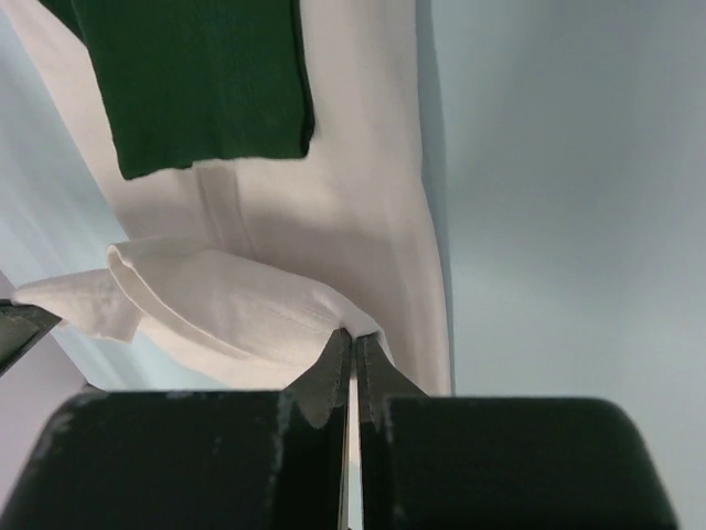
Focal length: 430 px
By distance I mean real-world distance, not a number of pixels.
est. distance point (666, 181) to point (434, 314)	102mm
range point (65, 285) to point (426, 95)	248mm
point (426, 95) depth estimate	154mm
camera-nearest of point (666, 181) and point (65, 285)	Point (666, 181)
